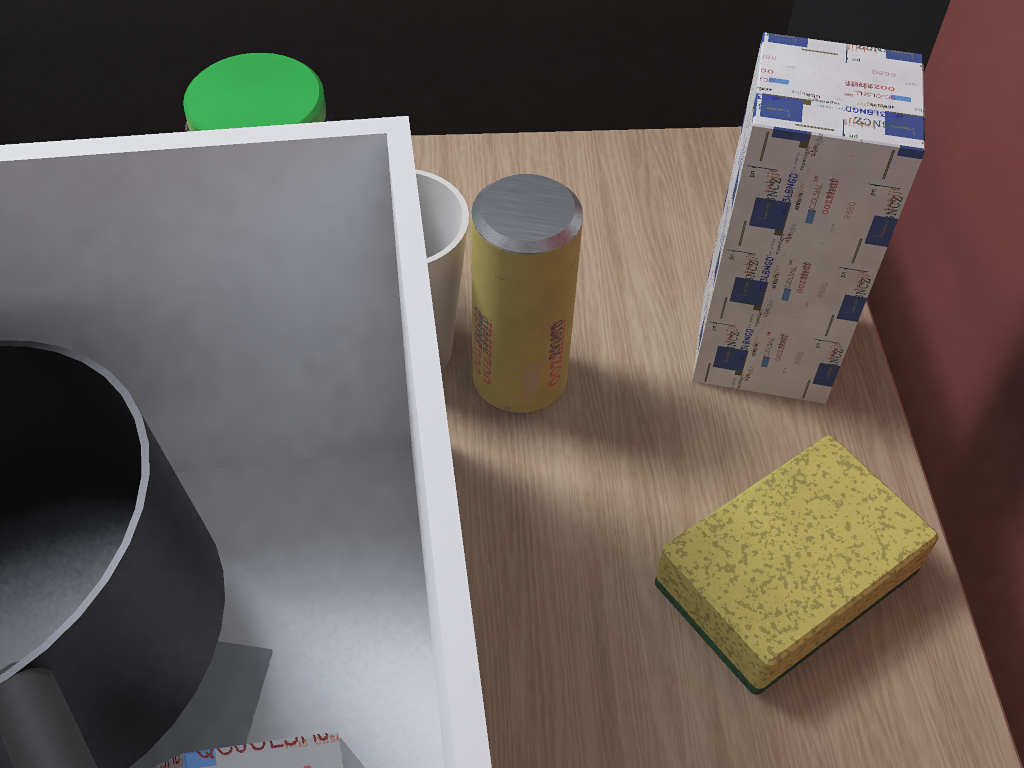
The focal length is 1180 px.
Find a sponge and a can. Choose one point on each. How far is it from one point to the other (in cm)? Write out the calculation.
Sponge: at (793, 562), depth ~ 55.3 cm
Can: at (523, 290), depth ~ 56.2 cm
Gap in the image plane ~ 18.1 cm
Depth gap = 56.2 - 55.3 = 0.9 cm
Distance = sqrt(gap in the image plane**2 + depth gap**2) = sqrt(18.1**2 + 0.9**2) = 18.1 cm
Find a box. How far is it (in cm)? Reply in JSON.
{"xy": [808, 212], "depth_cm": 54.9}
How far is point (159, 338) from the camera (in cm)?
53.1
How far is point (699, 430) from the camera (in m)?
0.643
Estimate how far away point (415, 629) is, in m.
0.564
